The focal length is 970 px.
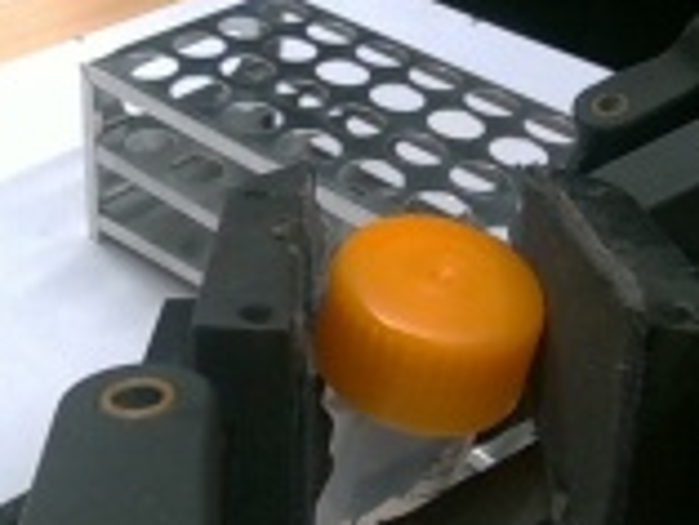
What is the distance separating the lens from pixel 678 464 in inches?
3.04

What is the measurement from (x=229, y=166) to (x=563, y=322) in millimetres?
247

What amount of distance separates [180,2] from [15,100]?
140mm

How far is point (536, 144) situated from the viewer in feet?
1.014

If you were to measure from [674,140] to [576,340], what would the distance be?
0.158 ft

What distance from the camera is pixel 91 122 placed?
329 millimetres

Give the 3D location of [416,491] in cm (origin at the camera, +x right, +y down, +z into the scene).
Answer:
(0.7, 2.4, 10.2)

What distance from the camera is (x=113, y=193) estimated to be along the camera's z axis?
0.349 meters

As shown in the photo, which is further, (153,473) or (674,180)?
(674,180)

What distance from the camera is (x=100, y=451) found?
65mm

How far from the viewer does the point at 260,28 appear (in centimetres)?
35.7

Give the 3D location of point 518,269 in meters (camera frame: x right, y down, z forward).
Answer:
(0.016, 0.001, 0.093)

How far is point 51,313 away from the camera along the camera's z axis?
0.326 m

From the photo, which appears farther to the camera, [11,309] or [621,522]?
[11,309]

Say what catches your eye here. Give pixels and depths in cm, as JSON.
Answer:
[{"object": "orange cap", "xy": [434, 318], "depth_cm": 9.1}]

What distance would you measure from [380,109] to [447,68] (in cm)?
4.3

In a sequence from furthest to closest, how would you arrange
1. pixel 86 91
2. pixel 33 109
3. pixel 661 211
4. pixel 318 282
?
pixel 33 109 → pixel 86 91 → pixel 661 211 → pixel 318 282

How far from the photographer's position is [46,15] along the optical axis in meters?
0.553
